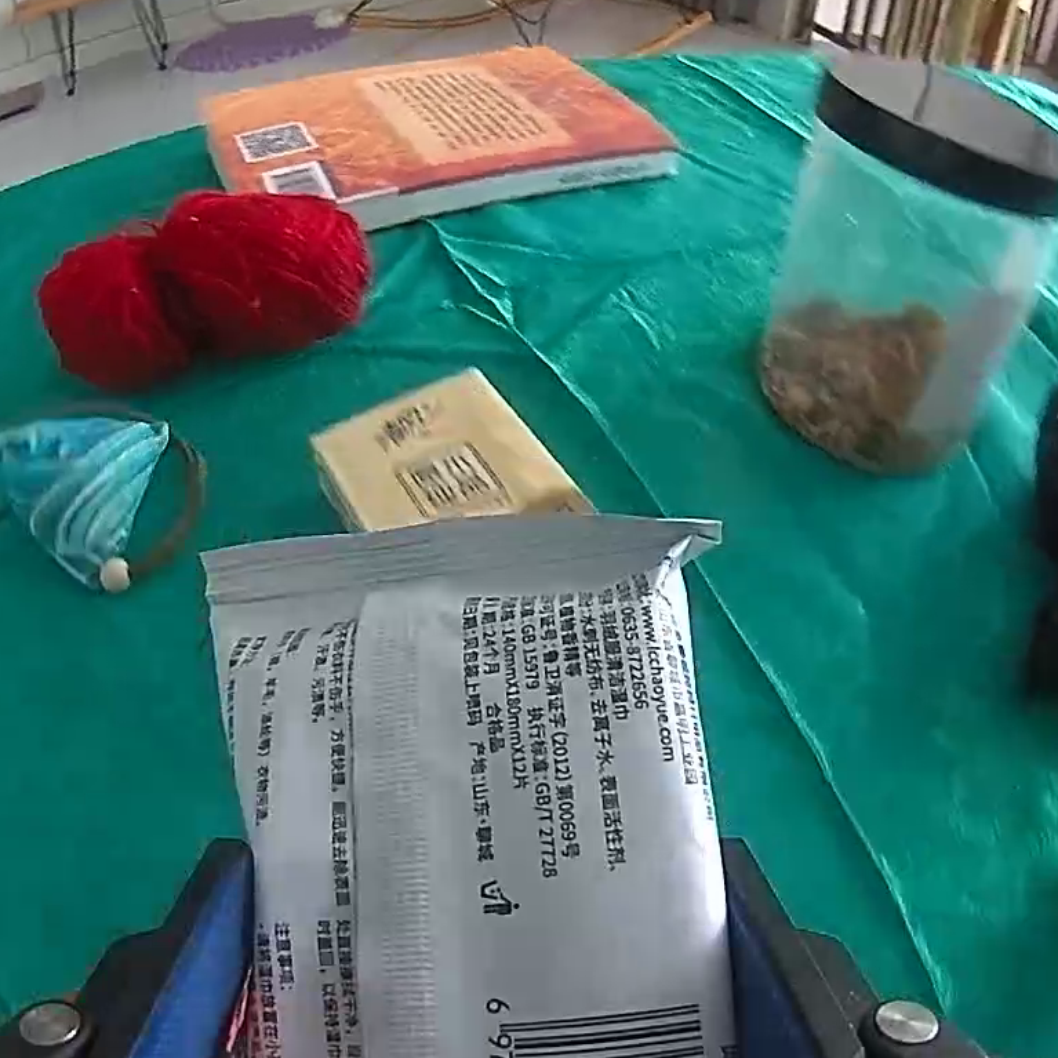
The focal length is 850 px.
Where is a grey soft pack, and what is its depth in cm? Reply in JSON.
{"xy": [462, 795], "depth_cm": 11.2}
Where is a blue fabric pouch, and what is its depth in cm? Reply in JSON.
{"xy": [90, 498], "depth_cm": 22.1}
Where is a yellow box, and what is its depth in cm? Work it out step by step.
Pixel: (448, 464)
Endpoints: (314, 460), (538, 439)
Apparent span = sqrt((538 - 314)**2 + (460 - 439)**2) = 225 px
Real span ~ 6.2 cm
Depth = focal length * real span / apparent span = 850 * 6.2 / 225 = 23.4 cm
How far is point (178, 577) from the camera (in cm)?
23.7
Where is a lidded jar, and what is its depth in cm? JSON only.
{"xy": [911, 271], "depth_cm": 20.1}
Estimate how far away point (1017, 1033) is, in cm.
15.9
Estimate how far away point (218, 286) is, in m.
0.250
